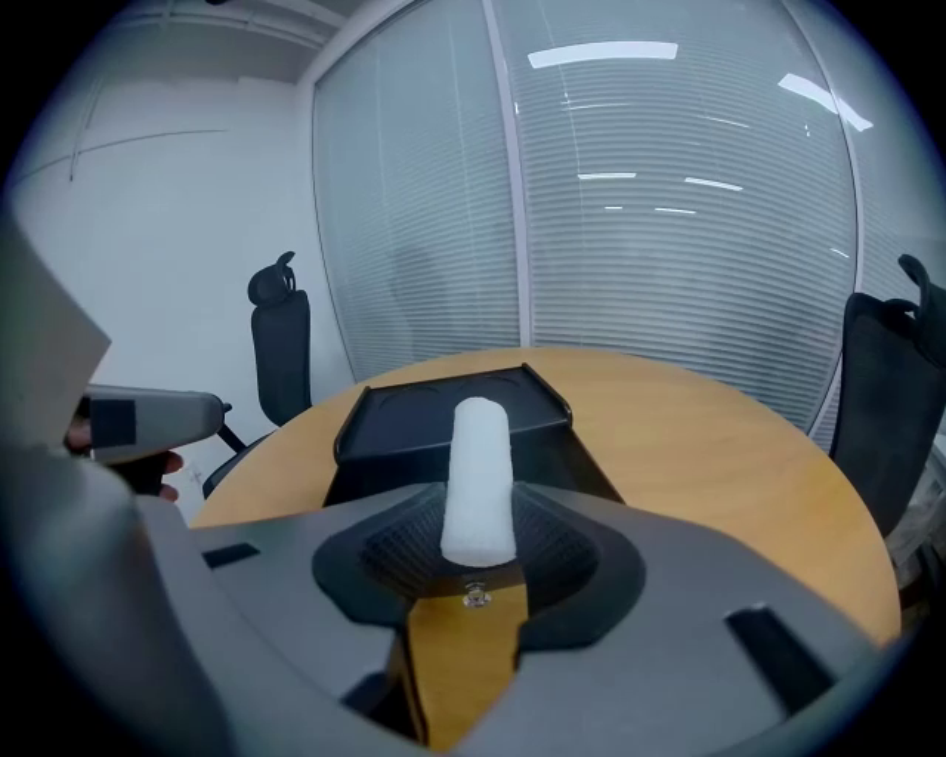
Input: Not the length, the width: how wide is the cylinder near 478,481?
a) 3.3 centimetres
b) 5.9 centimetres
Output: a
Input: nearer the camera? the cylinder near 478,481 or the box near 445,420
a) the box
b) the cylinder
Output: b
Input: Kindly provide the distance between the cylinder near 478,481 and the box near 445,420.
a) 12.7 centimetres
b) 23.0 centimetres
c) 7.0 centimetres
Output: a
